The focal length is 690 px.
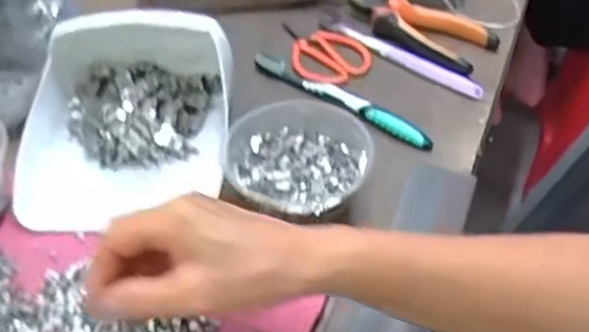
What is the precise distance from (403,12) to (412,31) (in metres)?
0.023

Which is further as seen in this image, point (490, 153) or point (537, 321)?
point (490, 153)

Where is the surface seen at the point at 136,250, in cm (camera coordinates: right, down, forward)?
(-8.4, 4.5, 36.9)

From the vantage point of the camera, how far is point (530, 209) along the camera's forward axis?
0.859 m

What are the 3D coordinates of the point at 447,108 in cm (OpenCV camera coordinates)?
(13.2, -5.0, 59.7)

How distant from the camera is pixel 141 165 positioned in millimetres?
540

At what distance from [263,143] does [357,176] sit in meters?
0.079

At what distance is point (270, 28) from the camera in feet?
2.230

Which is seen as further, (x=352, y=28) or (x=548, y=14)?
(x=548, y=14)

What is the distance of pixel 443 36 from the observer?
659 millimetres

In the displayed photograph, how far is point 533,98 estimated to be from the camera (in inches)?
53.64

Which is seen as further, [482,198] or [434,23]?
[482,198]

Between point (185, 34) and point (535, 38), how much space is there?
2.925ft

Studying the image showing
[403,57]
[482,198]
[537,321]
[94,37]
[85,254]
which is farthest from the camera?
[482,198]

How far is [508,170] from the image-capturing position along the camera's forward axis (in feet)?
4.690

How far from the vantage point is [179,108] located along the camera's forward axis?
1.876ft

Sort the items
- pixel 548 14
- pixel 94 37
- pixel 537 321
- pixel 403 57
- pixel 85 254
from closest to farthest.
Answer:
pixel 537 321
pixel 85 254
pixel 94 37
pixel 403 57
pixel 548 14

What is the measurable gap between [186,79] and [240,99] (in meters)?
0.067

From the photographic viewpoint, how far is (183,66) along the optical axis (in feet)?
1.921

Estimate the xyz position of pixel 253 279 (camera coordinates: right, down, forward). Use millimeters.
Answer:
(-21, 57, 350)

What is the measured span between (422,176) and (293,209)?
12.8 cm

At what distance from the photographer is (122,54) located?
1.894ft

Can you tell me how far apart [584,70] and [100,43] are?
4.162 feet
